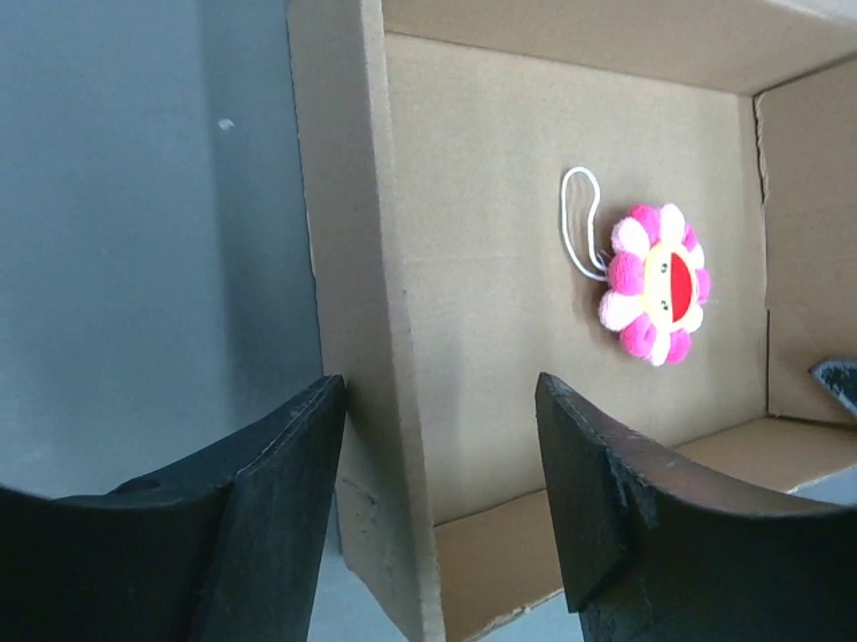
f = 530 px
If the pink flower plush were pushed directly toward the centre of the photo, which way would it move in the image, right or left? left
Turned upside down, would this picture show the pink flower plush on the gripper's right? no
